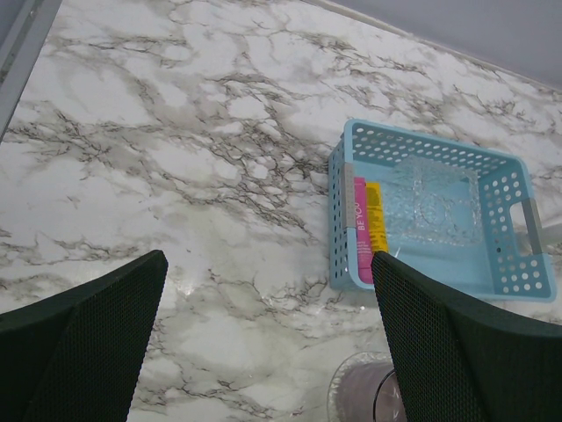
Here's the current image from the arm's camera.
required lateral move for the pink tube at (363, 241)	right
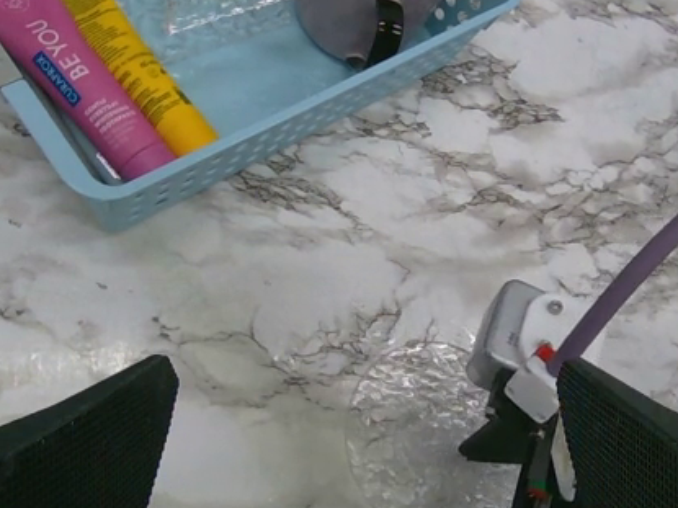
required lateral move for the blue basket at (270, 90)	left
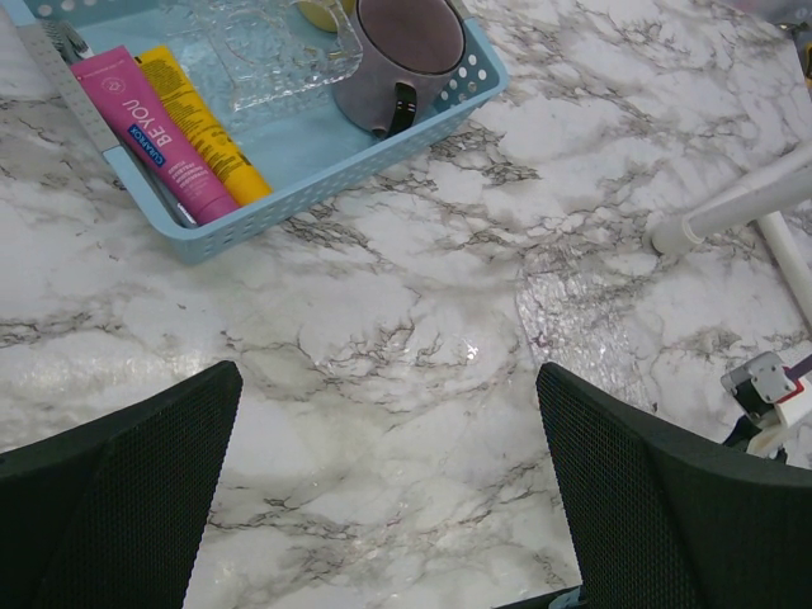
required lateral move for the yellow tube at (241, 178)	left
